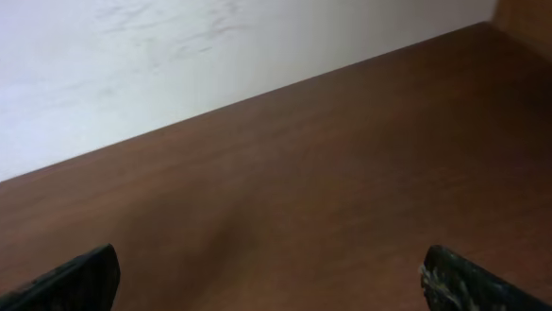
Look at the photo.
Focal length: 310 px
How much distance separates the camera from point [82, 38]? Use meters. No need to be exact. 0.41 m
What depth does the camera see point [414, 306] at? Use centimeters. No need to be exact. 29 cm
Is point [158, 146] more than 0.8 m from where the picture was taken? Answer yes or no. No
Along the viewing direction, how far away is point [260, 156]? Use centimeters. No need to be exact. 46 cm
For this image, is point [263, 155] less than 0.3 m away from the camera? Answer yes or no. No
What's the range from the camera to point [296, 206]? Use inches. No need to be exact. 15 in
